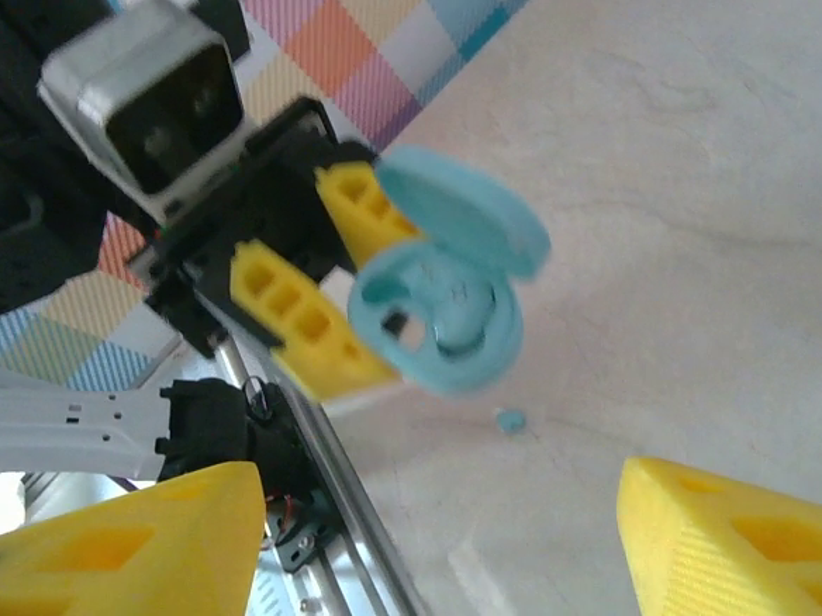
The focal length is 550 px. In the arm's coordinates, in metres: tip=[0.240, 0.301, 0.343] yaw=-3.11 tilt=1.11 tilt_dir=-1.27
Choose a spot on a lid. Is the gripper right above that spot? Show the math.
Lid: at (459, 207)
Spot straight below the gripper: (700, 597)
Gap right in the picture ≈ -0.002 m
Gap up in the picture ≈ 0.075 m
Picture right, in the arm's axes = (cos(yaw), sin(yaw)) = (cos(-3.11), sin(-3.11)) = (-1.000, -0.032)
Picture up, in the arm's axes = (-sin(yaw), cos(yaw)) = (0.032, -1.000)
Move = gap right × picture right + gap up × picture up = -0.002 × (-1.000, -0.032) + 0.075 × (0.032, -1.000) = (0.004, -0.075) m
Target = tip + move = (0.240, 0.301) + (0.004, -0.075) = (0.244, 0.226) m
Length of the move = √(0.004² + (-0.075)²) = 0.075 m
Lined up (within 0.02 m)? 0.075 ≥ 0.02, so no
